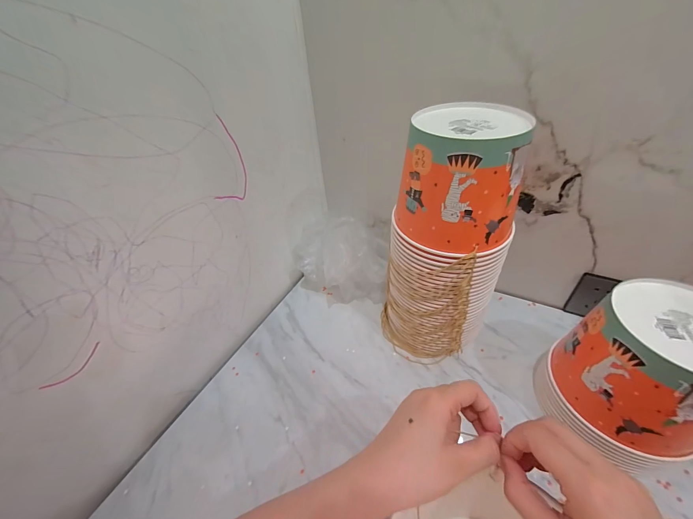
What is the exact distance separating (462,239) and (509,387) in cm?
26.8

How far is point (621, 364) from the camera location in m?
0.305

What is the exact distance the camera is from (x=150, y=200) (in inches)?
13.45

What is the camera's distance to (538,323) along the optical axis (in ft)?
1.738

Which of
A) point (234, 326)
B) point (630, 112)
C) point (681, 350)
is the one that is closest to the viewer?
point (681, 350)

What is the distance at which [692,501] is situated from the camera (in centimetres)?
33.4

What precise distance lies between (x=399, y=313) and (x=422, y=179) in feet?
0.765

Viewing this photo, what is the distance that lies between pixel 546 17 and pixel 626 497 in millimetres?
462

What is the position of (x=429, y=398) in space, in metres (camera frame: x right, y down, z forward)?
(0.072, 0.121, 0.255)

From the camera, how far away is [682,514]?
327 mm

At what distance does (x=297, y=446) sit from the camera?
40.9 cm

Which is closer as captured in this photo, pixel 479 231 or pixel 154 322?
pixel 479 231

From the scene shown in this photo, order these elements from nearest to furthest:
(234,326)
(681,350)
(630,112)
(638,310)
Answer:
(681,350) < (638,310) < (630,112) < (234,326)

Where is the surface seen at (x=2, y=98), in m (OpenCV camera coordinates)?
(-0.261, -0.122, 0.222)

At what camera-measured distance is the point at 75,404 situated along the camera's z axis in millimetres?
342

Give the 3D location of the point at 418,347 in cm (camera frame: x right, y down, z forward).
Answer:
(12.3, 14.9, 49.9)

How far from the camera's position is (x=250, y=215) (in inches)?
19.10

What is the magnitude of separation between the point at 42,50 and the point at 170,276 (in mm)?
247

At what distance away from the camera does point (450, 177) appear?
31.1cm

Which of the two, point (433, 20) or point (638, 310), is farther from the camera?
point (433, 20)

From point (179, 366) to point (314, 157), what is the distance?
17.31 inches

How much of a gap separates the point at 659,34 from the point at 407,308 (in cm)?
42.2

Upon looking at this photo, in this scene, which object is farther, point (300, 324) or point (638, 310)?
point (300, 324)
